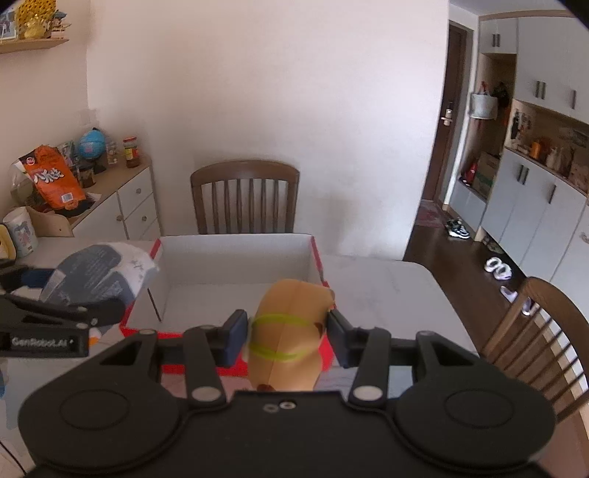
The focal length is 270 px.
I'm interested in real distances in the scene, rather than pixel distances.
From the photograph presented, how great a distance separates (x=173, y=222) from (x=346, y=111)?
0.98 meters

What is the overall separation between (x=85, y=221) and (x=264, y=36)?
3.081ft

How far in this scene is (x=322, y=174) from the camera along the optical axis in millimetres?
1171

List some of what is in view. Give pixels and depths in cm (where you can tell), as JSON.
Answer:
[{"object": "pale marble-look table", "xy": [383, 283], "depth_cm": 54.8}, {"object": "dark wooden chair", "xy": [245, 170], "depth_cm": 109.3}, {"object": "tissue pack", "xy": [99, 274], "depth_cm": 18.1}, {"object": "globe", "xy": [91, 143], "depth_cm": 91.7}, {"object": "orange snack bag", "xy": [53, 180]}, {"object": "white sideboard", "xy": [125, 206], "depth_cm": 94.5}]

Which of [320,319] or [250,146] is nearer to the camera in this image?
[320,319]

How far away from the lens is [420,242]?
2177 millimetres

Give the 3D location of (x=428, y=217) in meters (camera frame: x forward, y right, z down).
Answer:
(2.544, 1.439, -0.345)

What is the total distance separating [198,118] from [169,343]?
3.813 feet

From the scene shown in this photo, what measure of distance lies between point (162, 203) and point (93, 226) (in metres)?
0.53

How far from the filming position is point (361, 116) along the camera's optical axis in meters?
1.02

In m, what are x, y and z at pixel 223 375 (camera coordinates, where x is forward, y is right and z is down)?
(0.360, -0.095, 0.180)

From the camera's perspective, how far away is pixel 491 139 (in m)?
2.04

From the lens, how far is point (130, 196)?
3.192ft

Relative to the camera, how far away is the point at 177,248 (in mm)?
464

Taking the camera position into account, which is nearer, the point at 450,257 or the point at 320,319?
the point at 320,319

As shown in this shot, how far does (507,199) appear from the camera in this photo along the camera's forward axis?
1739 mm

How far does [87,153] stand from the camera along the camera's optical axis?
926 mm

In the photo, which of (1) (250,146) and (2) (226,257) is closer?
(2) (226,257)
